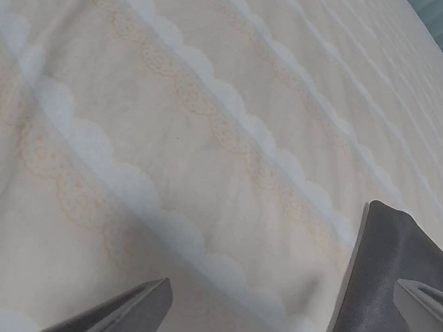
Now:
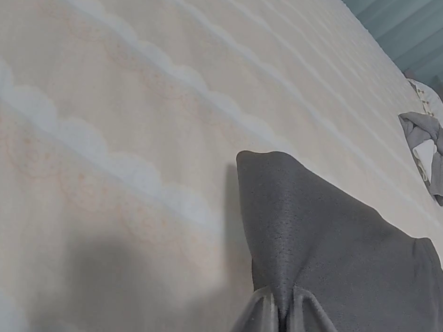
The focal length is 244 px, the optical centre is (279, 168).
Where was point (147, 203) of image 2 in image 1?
[323, 221]
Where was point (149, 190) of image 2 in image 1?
[325, 212]
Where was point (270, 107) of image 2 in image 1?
[391, 161]
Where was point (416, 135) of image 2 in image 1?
out of view
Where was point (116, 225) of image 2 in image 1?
[306, 232]
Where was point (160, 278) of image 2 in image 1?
[323, 272]
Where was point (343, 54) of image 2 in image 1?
[440, 112]
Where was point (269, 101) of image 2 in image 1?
[391, 156]
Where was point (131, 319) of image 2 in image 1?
[305, 295]
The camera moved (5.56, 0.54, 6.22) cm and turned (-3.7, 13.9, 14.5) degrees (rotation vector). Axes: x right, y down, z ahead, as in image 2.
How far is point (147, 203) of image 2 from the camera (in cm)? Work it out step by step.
Match in image 1: (323, 221)
Lens distortion: too large to triangulate
Depth by eye ≈ 10.0 cm
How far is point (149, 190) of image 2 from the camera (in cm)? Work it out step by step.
Match in image 1: (325, 212)
Lens distortion: too large to triangulate
Depth by eye ≈ 10.4 cm
